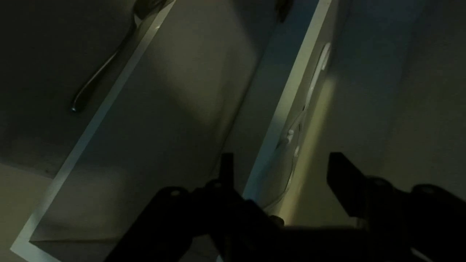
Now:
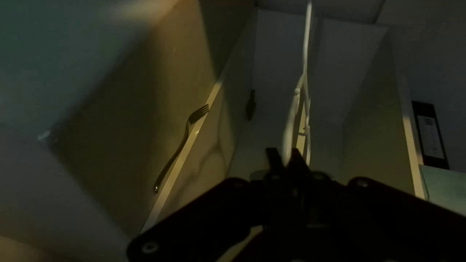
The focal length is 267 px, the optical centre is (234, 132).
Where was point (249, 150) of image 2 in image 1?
[278, 62]
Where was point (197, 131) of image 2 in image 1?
[158, 26]
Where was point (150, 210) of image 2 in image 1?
[74, 134]
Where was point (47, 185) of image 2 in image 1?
out of view
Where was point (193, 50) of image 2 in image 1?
out of view
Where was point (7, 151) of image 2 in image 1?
out of view
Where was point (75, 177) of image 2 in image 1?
out of view
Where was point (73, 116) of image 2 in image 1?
out of view
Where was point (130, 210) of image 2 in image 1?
[13, 135]
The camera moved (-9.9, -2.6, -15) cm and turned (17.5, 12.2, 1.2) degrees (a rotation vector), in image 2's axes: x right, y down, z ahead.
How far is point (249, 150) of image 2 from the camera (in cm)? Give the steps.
Match in image 1: (278, 62)
Lens distortion: small
Without the rotation = (278, 62) rotated by (-17.5, -12.2, -1.2) degrees = (219, 145)
Disparity in x = 219 - 249 = -30 px
Pixels from centre = 219 - 234 = -15 px
Depth = (focal length × move right - pixels from centre × move ahead) / disparity = (267 × (-9.9) - (-15) × (-15)) / (-30) = (-2643.3 - 225) / (-30) = -2868.3 / (-30) = 95.6 cm
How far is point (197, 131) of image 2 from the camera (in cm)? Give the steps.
Match in image 1: (158, 26)
Lens distortion: small
Without the rotation = (158, 26) rotated by (-17.5, -12.2, -1.2) degrees = (98, 110)
Disparity in x = 98 - 197 = -99 px
Pixels from centre = 98 - 234 = -136 px
Depth = (focal length × move right - pixels from centre × move ahead) / disparity = (267 × (-9.9) - (-136) × (-15)) / (-99) = (-2643.3 - 2040) / (-99) = -4683.3 / (-99) = 47.3 cm
